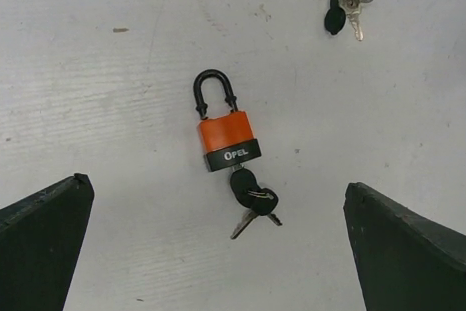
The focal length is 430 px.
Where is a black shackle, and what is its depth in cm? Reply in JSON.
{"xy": [210, 73], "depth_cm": 37.1}
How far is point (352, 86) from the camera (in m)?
0.409
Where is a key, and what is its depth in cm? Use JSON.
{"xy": [349, 1], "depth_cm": 40.4}
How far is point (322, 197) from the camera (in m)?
0.400
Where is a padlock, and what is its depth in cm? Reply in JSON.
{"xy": [231, 146], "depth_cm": 35.5}
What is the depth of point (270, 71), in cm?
38.9
